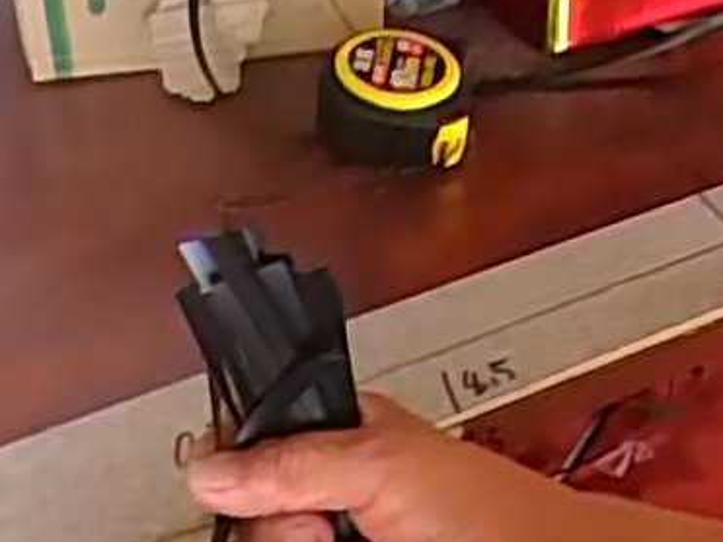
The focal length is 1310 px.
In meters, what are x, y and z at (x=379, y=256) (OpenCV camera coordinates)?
(0.009, -0.007, 0.647)

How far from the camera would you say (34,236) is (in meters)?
0.68

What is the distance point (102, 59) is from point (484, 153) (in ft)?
0.79

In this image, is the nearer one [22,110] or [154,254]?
[154,254]

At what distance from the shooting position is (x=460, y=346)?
2.000 ft

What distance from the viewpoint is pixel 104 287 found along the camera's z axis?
650mm

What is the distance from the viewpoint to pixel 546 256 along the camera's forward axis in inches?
25.86

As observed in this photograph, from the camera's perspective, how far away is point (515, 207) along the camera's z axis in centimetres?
69.3

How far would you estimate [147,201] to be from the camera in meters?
0.70

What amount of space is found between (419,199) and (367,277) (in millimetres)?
75

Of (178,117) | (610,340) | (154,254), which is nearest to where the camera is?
(610,340)

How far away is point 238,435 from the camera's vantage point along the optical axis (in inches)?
16.49

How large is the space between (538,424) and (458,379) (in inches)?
1.78

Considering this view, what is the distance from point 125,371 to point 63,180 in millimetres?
158

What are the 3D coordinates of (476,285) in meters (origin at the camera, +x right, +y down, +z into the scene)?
(0.057, 0.007, 0.644)

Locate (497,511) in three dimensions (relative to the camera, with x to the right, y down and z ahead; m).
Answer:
(0.042, 0.074, 0.401)

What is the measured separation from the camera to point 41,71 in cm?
80.8

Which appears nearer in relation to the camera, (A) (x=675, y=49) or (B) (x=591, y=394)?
(B) (x=591, y=394)

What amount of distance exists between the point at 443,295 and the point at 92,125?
0.25 metres

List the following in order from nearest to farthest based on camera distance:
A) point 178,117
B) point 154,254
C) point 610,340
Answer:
point 610,340 → point 154,254 → point 178,117

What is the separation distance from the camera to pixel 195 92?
0.76 meters

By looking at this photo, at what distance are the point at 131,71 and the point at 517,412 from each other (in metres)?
0.35

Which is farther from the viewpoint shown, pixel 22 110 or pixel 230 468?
pixel 22 110
